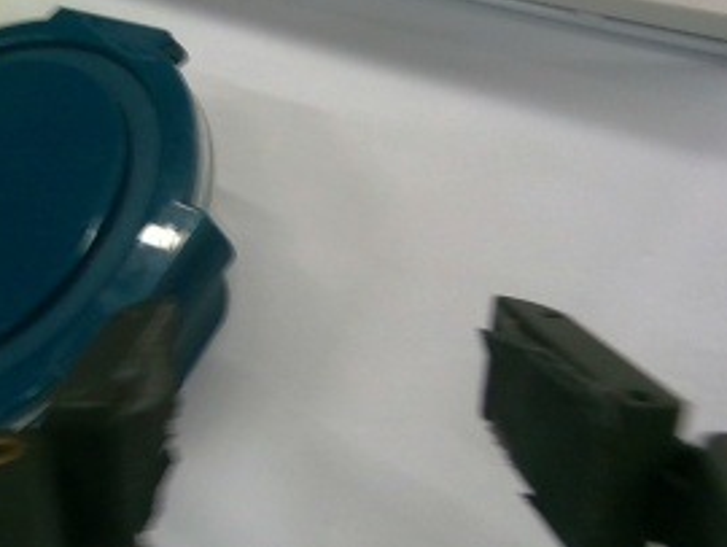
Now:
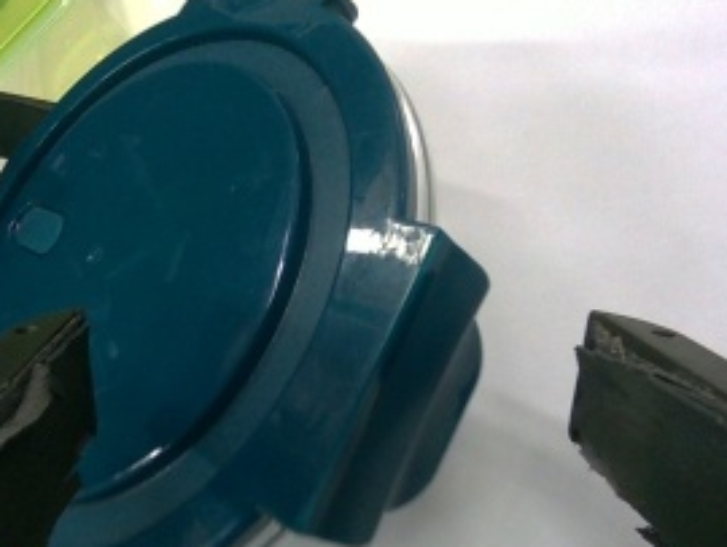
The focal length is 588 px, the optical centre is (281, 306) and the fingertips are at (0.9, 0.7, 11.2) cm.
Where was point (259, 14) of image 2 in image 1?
[113, 40]
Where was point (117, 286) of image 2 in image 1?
out of view
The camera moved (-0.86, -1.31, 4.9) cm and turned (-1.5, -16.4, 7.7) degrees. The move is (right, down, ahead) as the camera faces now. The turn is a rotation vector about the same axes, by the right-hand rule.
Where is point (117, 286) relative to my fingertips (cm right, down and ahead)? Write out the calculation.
In image 1: out of view, so can't triangulate
Estimated depth ≈ 13.0 cm
Right of the camera = (x - centre x) × depth / focal length = (117 - 281) × 13.0 / 588 = -3.6 cm
Down from the camera = (y - centre y) × depth / focal length = (286 - 306) × 13.0 / 588 = -0.4 cm
Offset = (right, down, depth) - fingertips = (-3.6, -0.4, 13.0) - (0.9, 0.7, 11.2) = (-4.5, -1.1, 1.8) cm
Between the fingers? no
